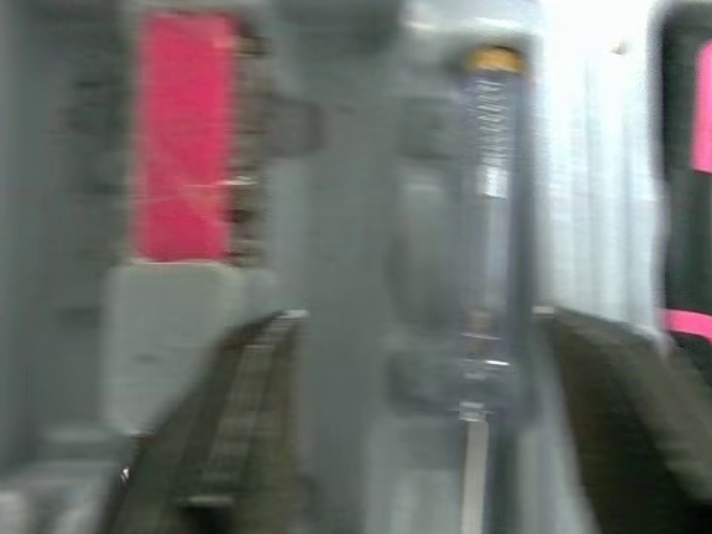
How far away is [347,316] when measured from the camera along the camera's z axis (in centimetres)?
11.7

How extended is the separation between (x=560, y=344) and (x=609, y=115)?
0.046m

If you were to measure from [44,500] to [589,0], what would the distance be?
0.470 ft

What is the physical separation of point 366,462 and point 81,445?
0.185ft

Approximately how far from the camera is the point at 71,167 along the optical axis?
0.119m

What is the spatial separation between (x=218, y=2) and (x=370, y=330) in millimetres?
70

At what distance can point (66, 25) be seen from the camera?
11.8cm

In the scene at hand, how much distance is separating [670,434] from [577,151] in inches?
2.53

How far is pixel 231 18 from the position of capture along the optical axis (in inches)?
4.41

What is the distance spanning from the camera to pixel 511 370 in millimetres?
112

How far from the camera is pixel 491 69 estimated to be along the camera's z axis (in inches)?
4.48

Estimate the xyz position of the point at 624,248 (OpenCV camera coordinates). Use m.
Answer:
(0.051, -0.004, 0.108)

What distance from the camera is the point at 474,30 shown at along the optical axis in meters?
0.113

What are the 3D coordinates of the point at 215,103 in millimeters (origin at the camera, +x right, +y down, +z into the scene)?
(-27, -31, 110)

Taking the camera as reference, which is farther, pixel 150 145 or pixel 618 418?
pixel 150 145

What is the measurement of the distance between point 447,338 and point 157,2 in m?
0.085

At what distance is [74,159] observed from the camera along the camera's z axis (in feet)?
0.390

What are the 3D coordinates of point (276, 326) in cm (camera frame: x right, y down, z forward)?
(-1.4, 1.1, 10.3)

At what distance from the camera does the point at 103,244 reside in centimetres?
11.7

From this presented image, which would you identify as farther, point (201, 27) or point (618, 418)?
point (201, 27)

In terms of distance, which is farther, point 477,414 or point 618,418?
point 477,414
